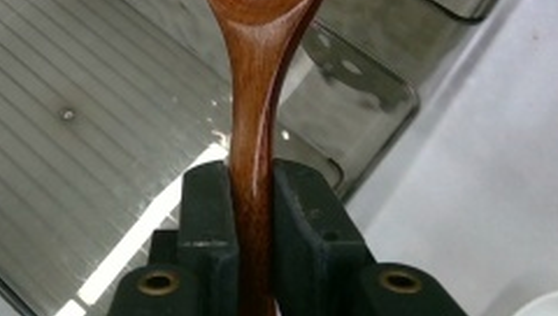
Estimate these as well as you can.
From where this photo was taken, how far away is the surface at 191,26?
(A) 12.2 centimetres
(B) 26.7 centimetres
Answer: (B) 26.7 centimetres
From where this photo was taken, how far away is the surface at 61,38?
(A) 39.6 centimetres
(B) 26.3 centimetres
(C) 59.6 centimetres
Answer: (B) 26.3 centimetres
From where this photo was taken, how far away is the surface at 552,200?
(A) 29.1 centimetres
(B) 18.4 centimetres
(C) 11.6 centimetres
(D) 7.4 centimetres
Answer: (A) 29.1 centimetres
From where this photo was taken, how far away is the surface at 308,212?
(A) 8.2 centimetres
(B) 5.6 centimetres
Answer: (A) 8.2 centimetres
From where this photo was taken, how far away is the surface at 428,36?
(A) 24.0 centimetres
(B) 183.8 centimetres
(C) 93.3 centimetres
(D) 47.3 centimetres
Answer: (A) 24.0 centimetres
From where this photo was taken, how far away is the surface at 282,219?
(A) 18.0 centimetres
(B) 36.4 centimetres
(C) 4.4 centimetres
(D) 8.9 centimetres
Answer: (D) 8.9 centimetres
